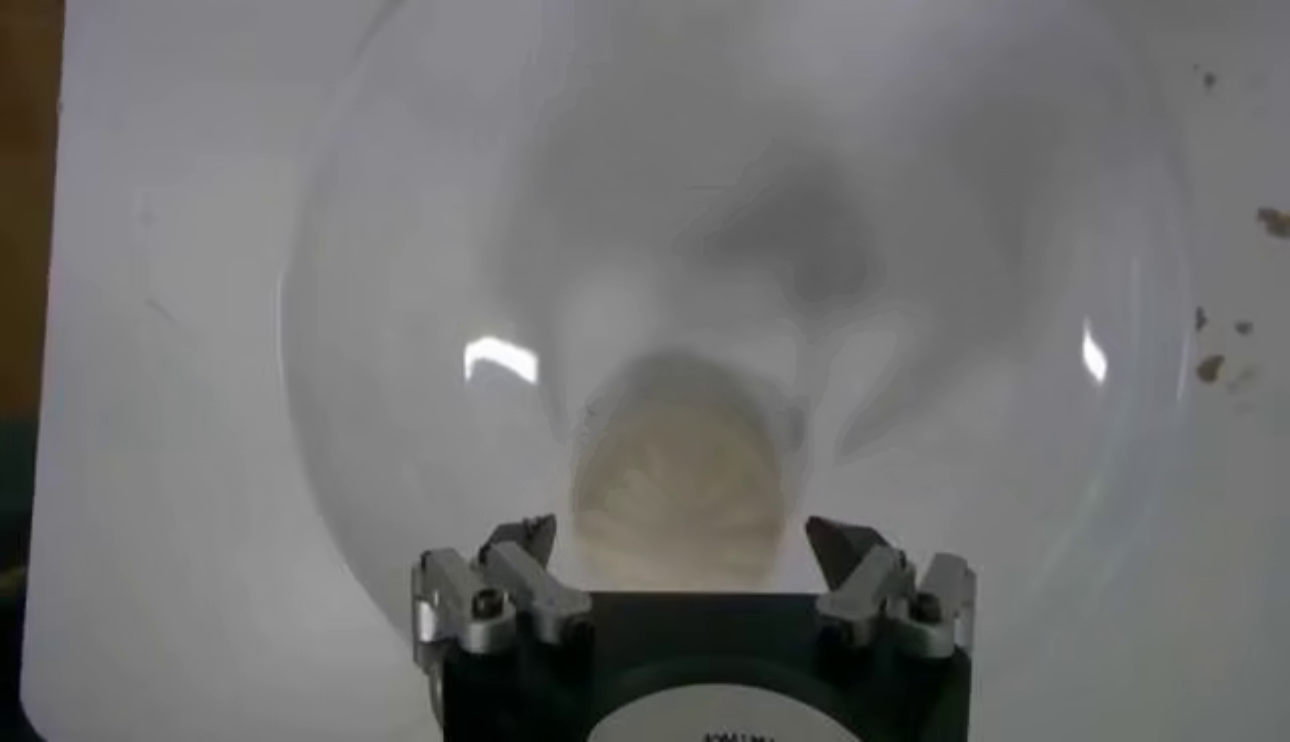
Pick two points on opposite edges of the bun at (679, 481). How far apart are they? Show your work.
Real span ≈ 8.0 cm
Edge pixels: (575, 481), (781, 481)
Apparent span = 781 - 575 = 206 px
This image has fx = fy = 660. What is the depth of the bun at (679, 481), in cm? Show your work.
Distance = focal length × real span / apparent span = 660 × 8.0 / 206 = 25.6 cm
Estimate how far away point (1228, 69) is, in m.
0.230
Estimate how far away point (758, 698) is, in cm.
12.7
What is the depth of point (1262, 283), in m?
0.244
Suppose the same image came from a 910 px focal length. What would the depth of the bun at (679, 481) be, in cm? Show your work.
Distance = focal length × real span / apparent span = 910 × 8.0 / 206 = 35.3 cm
